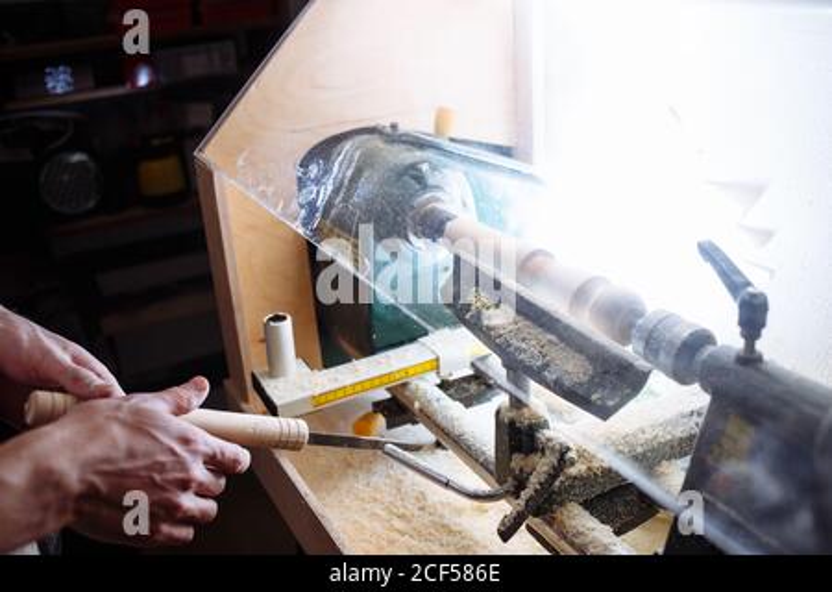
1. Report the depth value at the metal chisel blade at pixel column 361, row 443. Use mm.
1148 mm
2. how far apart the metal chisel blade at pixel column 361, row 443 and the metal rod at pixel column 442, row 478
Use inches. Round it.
4 in
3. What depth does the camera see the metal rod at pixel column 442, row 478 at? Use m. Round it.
1.09 m
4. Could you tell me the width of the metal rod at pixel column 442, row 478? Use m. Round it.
0.01 m
